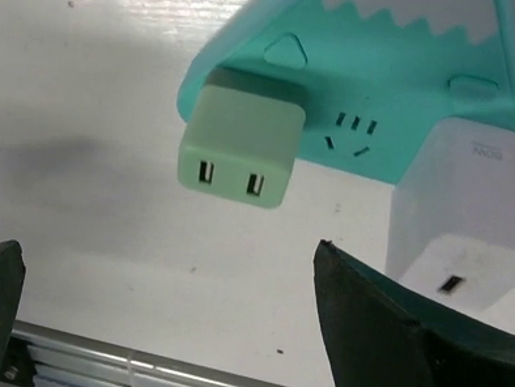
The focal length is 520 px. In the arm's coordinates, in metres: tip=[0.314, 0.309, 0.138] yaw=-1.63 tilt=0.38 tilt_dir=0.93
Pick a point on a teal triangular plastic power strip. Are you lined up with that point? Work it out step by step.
Teal triangular plastic power strip: at (381, 81)
Spot straight below the gripper: (209, 169)
Error right in the picture ≈ 0.052 m
Error up in the picture ≈ 0.023 m
Picture right, in the arm's axes = (cos(yaw), sin(yaw)) = (cos(-1.63), sin(-1.63)) = (-0.059, -0.998)
Picture up, in the arm's axes = (-sin(yaw), cos(yaw)) = (0.998, -0.059)
Move = error right × picture right + error up × picture up = 0.052 × (-0.059, -0.998) + 0.023 × (0.998, -0.059) = (0.020, -0.053) m
New position = tip + move = (0.314, 0.309) + (0.020, -0.053) = (0.334, 0.256) m
Length of the move = √(0.020² + (-0.053)²) = 0.057 m
Lined up (within 0.02 m)? 0.057 ≥ 0.02, so no
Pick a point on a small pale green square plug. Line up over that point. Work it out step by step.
Small pale green square plug: at (242, 137)
Spot straight below the gripper: (209, 169)
Error right in the picture ≈ 0.009 m
Error up in the picture ≈ 0.011 m
Picture right, in the arm's axes = (cos(yaw), sin(yaw)) = (cos(-1.63), sin(-1.63)) = (-0.059, -0.998)
Picture up, in the arm's axes = (-sin(yaw), cos(yaw)) = (0.998, -0.059)
Move = error right × picture right + error up × picture up = 0.009 × (-0.059, -0.998) + 0.011 × (0.998, -0.059) = (0.010, -0.010) m
New position = tip + move = (0.314, 0.309) + (0.010, -0.010) = (0.324, 0.299) m
Length of the move = √(0.010² + (-0.010)²) = 0.014 m
Lined up already (within 0.02 m)? 0.014 < 0.02, so yes
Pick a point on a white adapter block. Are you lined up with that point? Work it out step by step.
White adapter block: at (463, 251)
Spot straight below the gripper: (209, 169)
Error right in the picture ≈ 0.086 m
Error up in the picture ≈ -0.007 m
Picture right, in the arm's axes = (cos(yaw), sin(yaw)) = (cos(-1.63), sin(-1.63)) = (-0.059, -0.998)
Picture up, in the arm's axes = (-sin(yaw), cos(yaw)) = (0.998, -0.059)
Move = error right × picture right + error up × picture up = 0.086 × (-0.059, -0.998) + (-0.007) × (0.998, -0.059) = (-0.012, -0.085) m
New position = tip + move = (0.314, 0.309) + (-0.012, -0.085) = (0.302, 0.224) m
Length of the move = √((-0.012)² + (-0.085)²) = 0.086 m
Lined up (within 0.02 m)? 0.086 ≥ 0.02, so no
